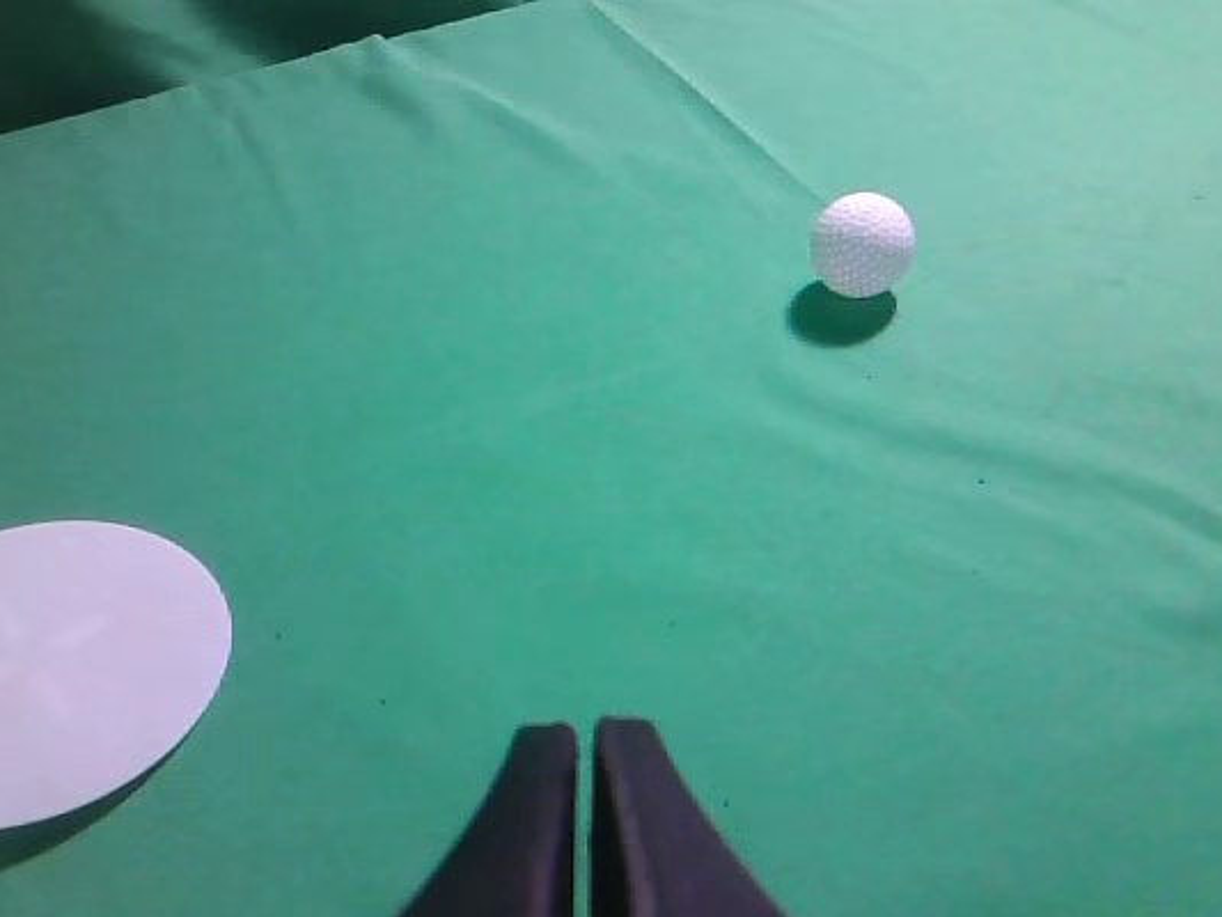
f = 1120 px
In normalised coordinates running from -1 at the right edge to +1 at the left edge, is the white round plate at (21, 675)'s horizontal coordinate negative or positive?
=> positive
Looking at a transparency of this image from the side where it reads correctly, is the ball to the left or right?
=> right
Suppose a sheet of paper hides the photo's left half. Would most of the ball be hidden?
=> no
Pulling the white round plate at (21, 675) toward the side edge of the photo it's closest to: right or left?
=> left
